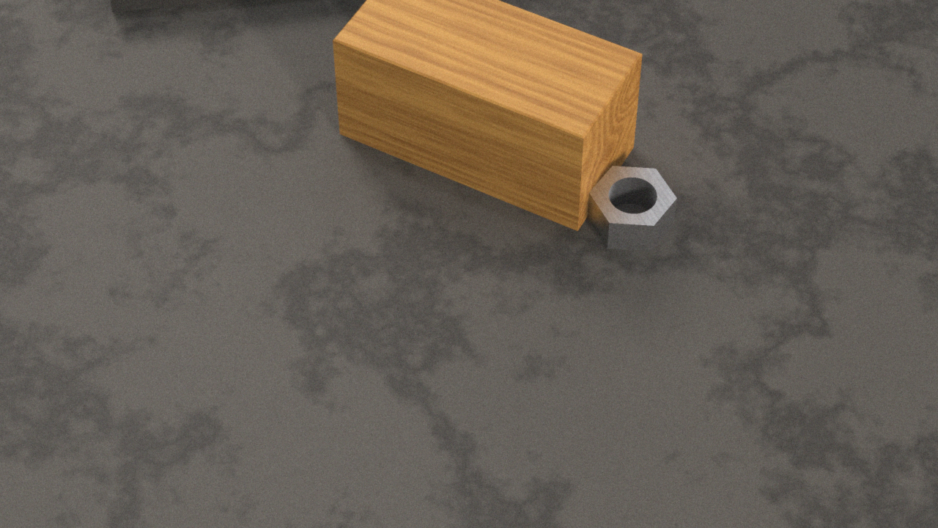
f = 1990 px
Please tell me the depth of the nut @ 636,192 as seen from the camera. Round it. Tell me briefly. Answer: Maybe 0.68 metres.
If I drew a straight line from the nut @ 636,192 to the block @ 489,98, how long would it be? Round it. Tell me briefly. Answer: Approximately 0.07 metres.
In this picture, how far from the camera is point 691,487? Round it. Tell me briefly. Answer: About 0.61 metres from the camera.
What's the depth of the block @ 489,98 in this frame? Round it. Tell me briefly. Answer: Maybe 0.65 metres.
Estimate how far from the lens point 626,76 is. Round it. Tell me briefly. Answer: Estimated at 0.66 metres.
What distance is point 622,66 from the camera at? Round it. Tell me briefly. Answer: 0.66 metres, roughly.
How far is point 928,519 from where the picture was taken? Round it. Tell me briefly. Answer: Point 928,519 sits about 0.60 metres away.
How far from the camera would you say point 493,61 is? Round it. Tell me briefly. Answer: I'd estimate 0.66 metres.
